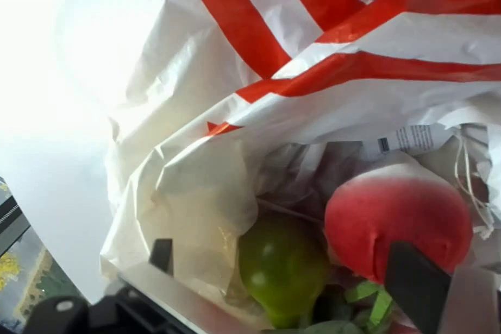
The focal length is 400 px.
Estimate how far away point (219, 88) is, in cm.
23.2
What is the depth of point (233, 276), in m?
0.285
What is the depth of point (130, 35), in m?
0.262
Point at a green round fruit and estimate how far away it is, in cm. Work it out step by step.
Location: (282, 256)
Opposite edges: (253, 224), (313, 303)
Size in the image = √((313 - 253)² + (303 - 224)²) = 99 px
Physical size ≈ 7.0 cm
Depth = focal length · physical size / size in the image = 400 · 7.0 / 99 = 28.3 cm
